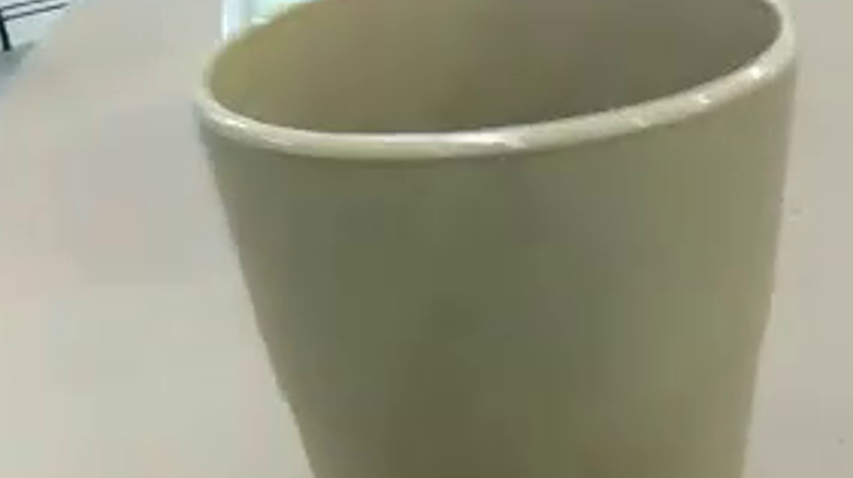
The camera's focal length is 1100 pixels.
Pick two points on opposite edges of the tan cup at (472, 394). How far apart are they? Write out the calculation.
Physical size ≈ 7.0 cm
Opposite edges: (280, 378), (747, 417)
Size in the image = √((747 - 280)² + (417 - 378)²) = 469 px
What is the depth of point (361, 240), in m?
0.129
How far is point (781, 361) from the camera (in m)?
0.350
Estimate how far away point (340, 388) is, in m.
0.148
